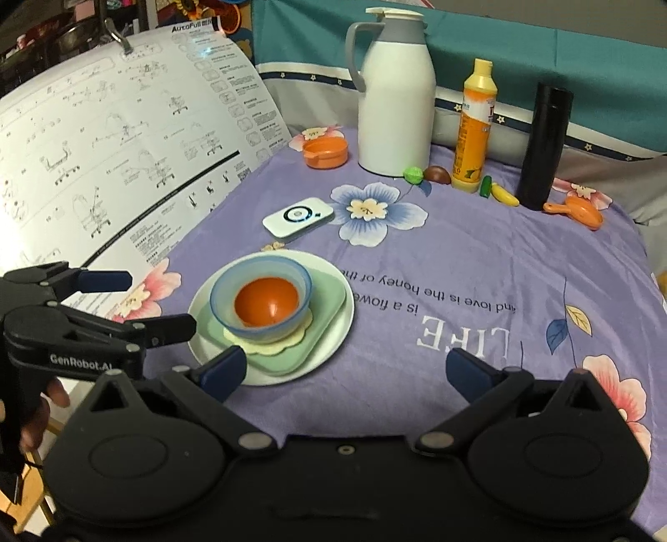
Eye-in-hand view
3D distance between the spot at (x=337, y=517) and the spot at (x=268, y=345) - 0.271 m
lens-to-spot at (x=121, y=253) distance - 0.406 m
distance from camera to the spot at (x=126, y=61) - 0.421 m
